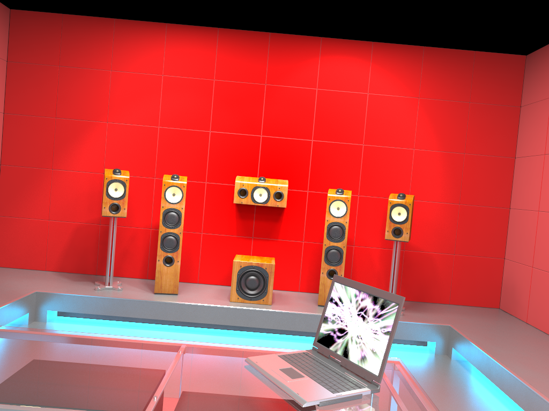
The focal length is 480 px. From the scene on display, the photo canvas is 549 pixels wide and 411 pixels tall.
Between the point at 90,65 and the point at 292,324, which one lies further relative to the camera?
the point at 90,65

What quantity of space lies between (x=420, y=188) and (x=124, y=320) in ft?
9.91

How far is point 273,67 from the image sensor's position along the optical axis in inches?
181

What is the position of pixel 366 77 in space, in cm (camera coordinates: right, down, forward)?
(89, -124, 462)

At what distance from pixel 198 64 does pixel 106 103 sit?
96 centimetres

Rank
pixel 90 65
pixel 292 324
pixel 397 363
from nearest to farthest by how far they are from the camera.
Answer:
1. pixel 397 363
2. pixel 292 324
3. pixel 90 65

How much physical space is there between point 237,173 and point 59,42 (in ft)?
6.99

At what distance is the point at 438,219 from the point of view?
184 inches

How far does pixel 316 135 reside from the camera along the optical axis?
464cm

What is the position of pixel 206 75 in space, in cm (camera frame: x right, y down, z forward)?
(-66, -126, 460)

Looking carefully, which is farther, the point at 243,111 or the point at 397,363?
the point at 243,111

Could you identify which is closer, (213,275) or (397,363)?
(397,363)

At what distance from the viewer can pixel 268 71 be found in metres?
4.60

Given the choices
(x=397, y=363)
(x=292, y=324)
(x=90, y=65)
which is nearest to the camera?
(x=397, y=363)

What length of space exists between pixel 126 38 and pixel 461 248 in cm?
386

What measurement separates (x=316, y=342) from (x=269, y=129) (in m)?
3.22

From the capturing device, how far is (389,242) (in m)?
4.68

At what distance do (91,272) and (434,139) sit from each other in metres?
3.60

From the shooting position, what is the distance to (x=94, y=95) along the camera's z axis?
4599mm

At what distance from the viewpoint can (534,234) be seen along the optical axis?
13.8ft

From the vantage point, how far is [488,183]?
4668mm

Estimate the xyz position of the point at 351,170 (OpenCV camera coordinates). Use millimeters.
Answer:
(753, -338, 4650)

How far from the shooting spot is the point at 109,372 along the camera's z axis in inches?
54.4
